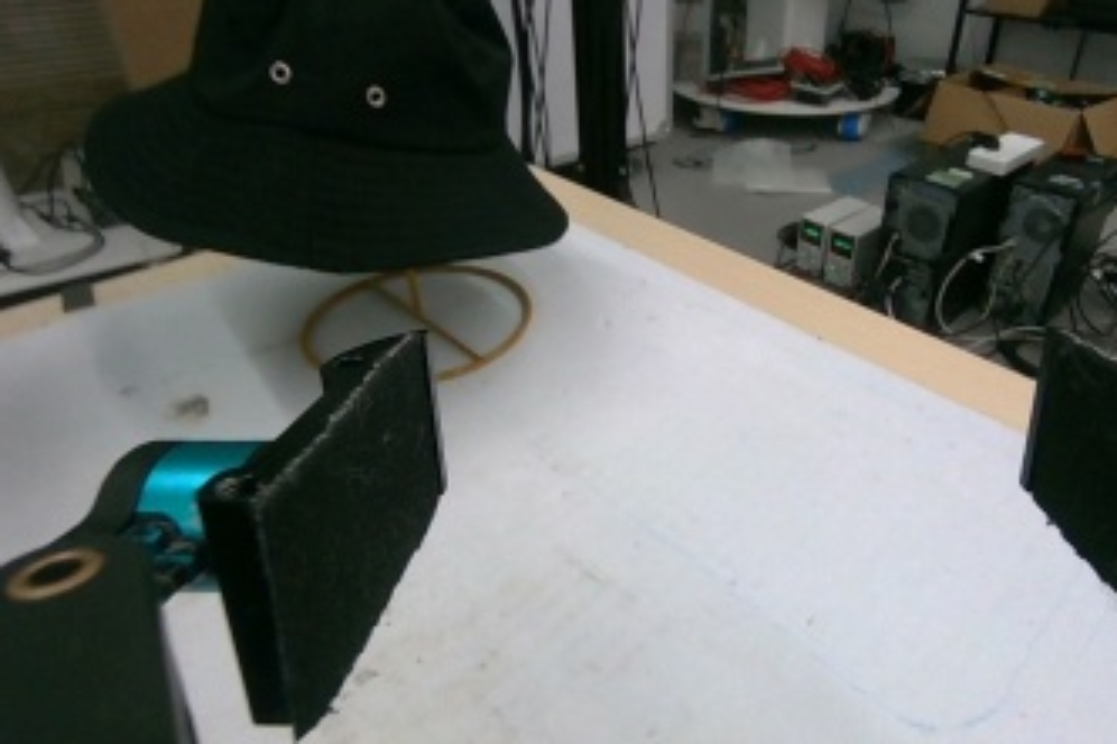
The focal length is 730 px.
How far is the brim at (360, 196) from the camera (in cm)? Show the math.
Actual span ~ 25.1 cm
Edge pixels: (85, 143), (557, 235)
Span in pixels = sqrt((557 - 85)**2 + (235 - 143)**2) = 481 px
Distance from the camera = focal length * actual span / span in pixels = 730 * 25.1 / 481 = 38.1 cm
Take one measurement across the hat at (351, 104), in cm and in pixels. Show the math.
Actual span ~ 22.2 cm
Edge pixels: (105, 104), (506, 104)
Span in pixels = 506 - 105 = 401 px
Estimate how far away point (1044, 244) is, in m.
1.617
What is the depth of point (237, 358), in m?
0.486
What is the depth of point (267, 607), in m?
0.064
